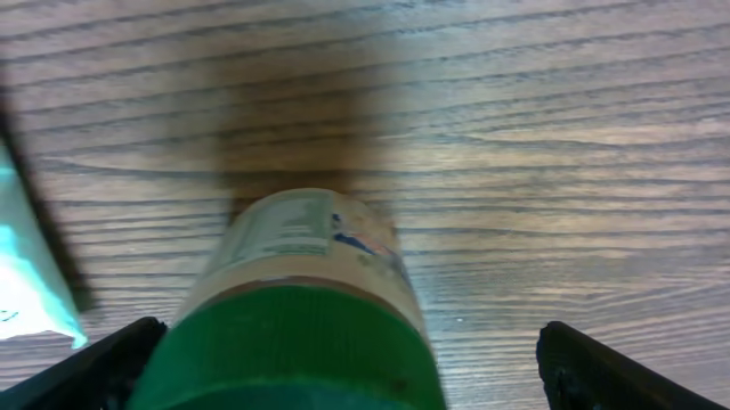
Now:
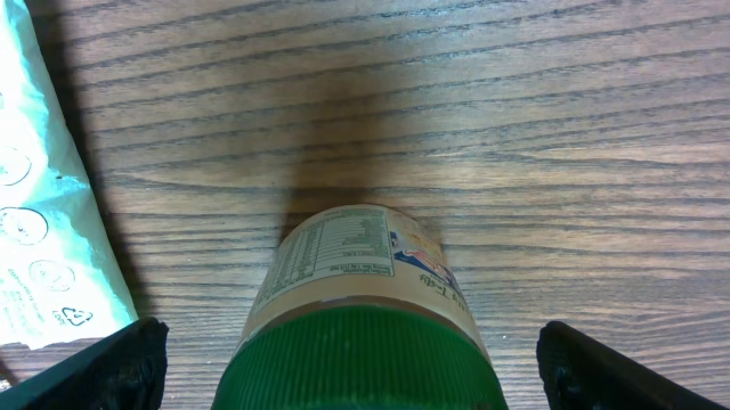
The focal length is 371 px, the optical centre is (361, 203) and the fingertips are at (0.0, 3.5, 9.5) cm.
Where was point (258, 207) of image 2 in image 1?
[204, 193]
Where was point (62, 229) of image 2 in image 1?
out of view
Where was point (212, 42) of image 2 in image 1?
[144, 16]
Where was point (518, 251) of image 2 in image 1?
[470, 233]
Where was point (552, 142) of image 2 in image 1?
[500, 124]
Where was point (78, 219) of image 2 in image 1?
[2, 206]
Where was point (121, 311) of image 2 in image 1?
[55, 305]
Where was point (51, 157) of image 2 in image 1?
out of view
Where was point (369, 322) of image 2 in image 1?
[292, 302]
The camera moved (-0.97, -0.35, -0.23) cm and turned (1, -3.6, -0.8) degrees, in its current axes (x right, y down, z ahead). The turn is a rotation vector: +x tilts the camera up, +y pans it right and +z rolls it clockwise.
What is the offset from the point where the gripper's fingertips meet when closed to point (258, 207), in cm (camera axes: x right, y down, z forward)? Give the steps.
In image 1: (204, 193)
Lens distortion: small
With the camera's turn undone = (204, 193) rotated by (-1, 3.6, 0.8) degrees = (231, 198)
Disparity in x = 231 - 258 = -27 px
Pixels from centre = 231 - 361 = -130 px
Depth = (focal length * move right - pixels from centre * move ahead) / disparity = (371 * (-0.97) - (-130) * (-0.23)) / (-27) = (-359.87 - 29.9) / (-27) = -389.77 / (-27) = 14.4 cm
Right of the camera = (x - centre x) * depth / focal length = (258 - 361) * 14.4 / 371 = -4.0 cm
Down from the camera = (y - centre y) * depth / focal length = (207 - 203) * 14.4 / 371 = 0.2 cm
From the fingertips = (right, down, depth) - fingertips = (-4.0, 0.2, 14.4) - (0.0, 3.5, 9.5) = (-4.0, -3.3, 4.9) cm
Between the fingers? no
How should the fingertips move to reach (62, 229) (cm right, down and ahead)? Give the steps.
In image 1: out of view, so can't triangulate
Depth: about 11.3 cm
Right of the camera = (x - centre x) * depth / focal length = (62 - 361) * 11.3 / 371 = -9.1 cm
Down from the camera = (y - centre y) * depth / focal length = (229 - 203) * 11.3 / 371 = 0.8 cm
From the fingertips = (right, down, depth) - fingertips = (-9.1, 0.8, 11.3) - (0.0, 3.5, 9.5) = (-9.1, -2.7, 1.8) cm
Between the fingers? no
